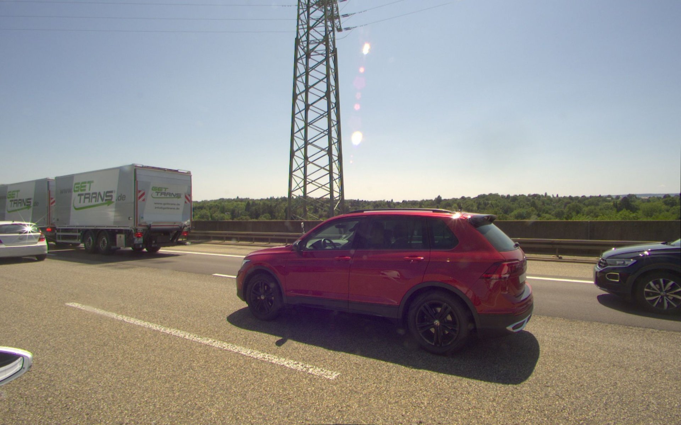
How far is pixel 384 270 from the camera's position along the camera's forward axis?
4.19 m

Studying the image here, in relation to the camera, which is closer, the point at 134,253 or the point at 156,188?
the point at 156,188

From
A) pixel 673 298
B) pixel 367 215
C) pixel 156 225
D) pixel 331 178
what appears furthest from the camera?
pixel 331 178

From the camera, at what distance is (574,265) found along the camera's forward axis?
38.7 feet

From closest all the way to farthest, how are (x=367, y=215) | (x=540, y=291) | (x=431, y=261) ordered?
(x=431, y=261)
(x=367, y=215)
(x=540, y=291)

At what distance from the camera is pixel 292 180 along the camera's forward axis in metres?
48.0

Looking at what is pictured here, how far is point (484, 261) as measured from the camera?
3740 mm

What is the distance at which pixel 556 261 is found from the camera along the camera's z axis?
12364mm

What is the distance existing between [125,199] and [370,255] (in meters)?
13.5

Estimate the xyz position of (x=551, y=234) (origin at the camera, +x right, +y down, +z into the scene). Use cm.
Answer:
(841, 62, 1390)

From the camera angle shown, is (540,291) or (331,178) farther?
(331,178)

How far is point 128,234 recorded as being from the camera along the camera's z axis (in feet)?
47.5

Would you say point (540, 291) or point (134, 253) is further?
point (134, 253)

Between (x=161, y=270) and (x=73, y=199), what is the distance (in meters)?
9.82

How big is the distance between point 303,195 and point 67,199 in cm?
3759

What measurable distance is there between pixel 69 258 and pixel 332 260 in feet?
46.1

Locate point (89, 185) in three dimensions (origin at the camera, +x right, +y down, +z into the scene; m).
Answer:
(-11.43, -1.48, 15.86)

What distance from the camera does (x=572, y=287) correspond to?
7.96 m

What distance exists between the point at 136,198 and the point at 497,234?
45.2 ft

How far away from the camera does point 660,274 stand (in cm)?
557

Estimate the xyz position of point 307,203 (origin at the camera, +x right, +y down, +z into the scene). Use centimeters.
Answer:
(-454, -197, 4737)

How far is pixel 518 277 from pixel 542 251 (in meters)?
12.1

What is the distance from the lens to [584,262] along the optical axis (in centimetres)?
1194
